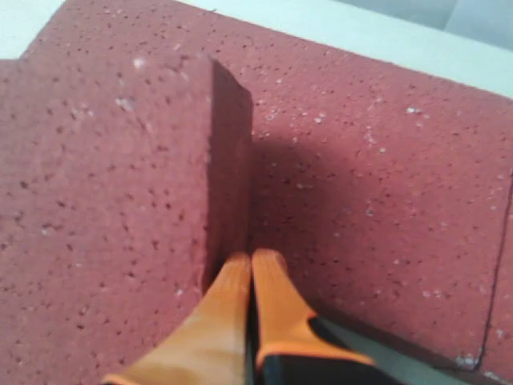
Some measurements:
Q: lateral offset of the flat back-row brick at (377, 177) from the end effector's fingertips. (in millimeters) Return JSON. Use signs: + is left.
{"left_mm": -52}
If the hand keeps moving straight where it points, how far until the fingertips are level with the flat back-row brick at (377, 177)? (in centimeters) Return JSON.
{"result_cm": 5.4}
